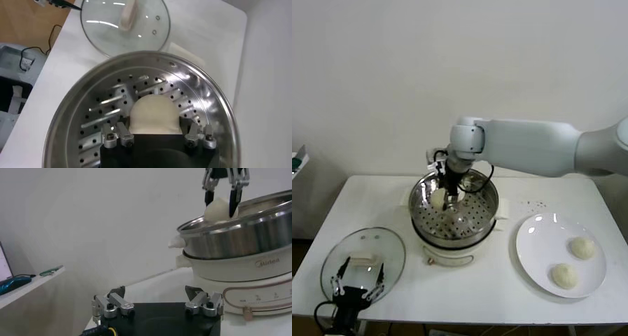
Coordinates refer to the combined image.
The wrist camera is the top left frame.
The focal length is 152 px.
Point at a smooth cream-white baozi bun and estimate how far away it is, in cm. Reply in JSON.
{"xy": [152, 115], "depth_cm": 23.0}
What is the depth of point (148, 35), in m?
0.492
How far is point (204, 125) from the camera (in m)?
0.313
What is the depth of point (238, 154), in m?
0.248
